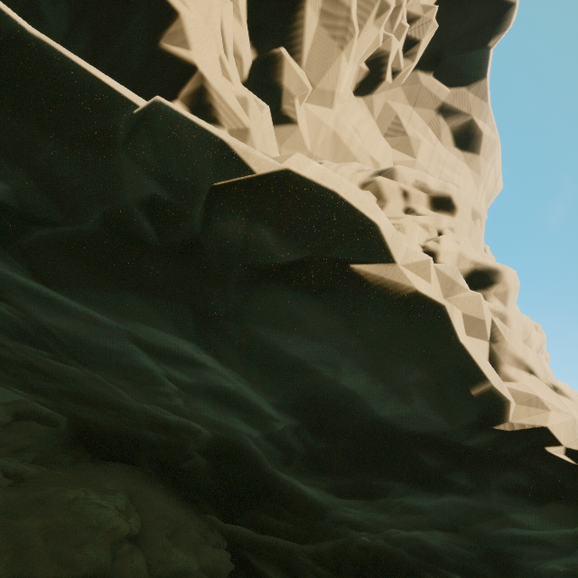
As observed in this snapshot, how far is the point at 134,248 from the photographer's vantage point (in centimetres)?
304

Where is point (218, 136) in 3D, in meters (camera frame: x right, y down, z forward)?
(-0.61, -1.31, 2.49)

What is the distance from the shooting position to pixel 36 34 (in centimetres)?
215

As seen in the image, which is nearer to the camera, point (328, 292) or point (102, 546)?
point (328, 292)

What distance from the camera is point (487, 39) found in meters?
18.0

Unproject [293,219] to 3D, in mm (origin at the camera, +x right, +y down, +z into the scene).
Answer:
(39, -666, 2750)

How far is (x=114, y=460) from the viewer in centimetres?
1045

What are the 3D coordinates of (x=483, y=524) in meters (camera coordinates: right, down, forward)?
(4.23, 5.11, 6.28)

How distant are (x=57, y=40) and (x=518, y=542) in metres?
17.1

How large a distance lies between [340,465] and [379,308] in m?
3.94

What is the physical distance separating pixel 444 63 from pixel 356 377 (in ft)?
75.1

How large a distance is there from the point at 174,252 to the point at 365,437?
487cm

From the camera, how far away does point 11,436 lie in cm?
909

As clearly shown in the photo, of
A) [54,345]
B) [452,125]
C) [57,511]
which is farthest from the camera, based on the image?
[452,125]

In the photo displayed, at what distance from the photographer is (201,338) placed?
3811 millimetres

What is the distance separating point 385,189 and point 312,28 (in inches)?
377

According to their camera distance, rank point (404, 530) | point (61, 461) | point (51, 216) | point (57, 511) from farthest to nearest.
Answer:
point (61, 461) → point (404, 530) → point (57, 511) → point (51, 216)

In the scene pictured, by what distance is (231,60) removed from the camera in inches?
380

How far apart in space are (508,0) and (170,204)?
2580 cm

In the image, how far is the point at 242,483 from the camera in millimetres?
8375

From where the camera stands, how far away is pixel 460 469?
205 inches

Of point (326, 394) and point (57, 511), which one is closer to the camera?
point (326, 394)
